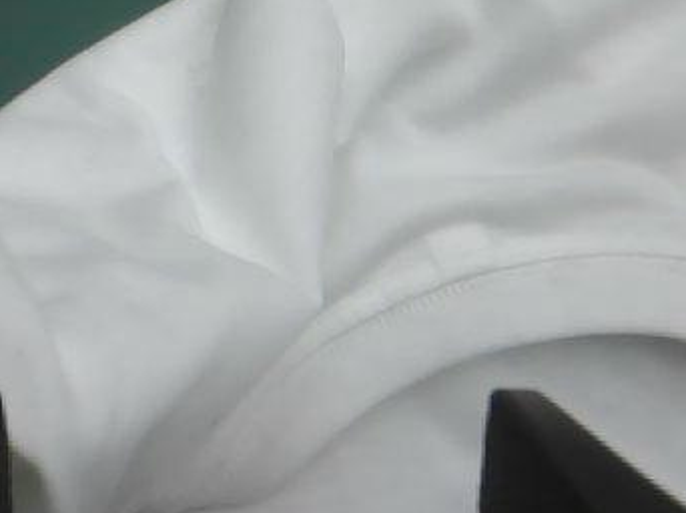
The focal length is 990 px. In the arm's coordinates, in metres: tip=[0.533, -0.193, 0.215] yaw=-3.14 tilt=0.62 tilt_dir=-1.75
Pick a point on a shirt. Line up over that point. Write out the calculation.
Shirt: at (454, 169)
Going straight down, the gripper lands at: (192, 454)
Offset right in the picture ~ 0.071 m
Offset up in the picture ~ 0.072 m
Picture right, in the arm's axes = (cos(yaw), sin(yaw)) = (cos(-3.14), sin(-3.14)) = (-1.000, -0.002)
Picture up, in the arm's axes = (-sin(yaw), cos(yaw)) = (0.002, -1.000)
Move = offset right * picture right + offset up * picture up = 0.071 * (-1.000, -0.002) + 0.072 * (0.002, -1.000) = (-0.071, -0.072) m
Target = tip + move = (0.533, -0.193) + (-0.071, -0.072) = (0.462, -0.265) m
Distance to move = sqrt((-0.071)**2 + (-0.072)**2) = 0.101 m
Already lined up (within 0.02 m)? 0.101 >= 0.02, so no
